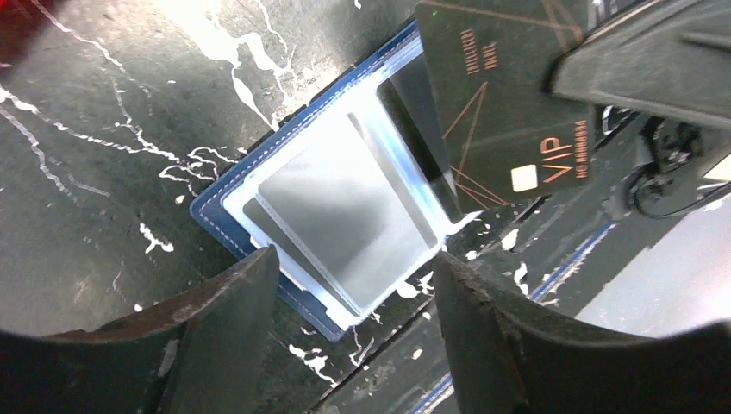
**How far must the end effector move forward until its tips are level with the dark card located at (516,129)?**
approx. 1.1 in

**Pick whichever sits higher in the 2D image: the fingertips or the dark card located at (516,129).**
the dark card located at (516,129)

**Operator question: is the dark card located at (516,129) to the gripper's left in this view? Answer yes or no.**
no

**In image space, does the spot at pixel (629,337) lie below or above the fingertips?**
below

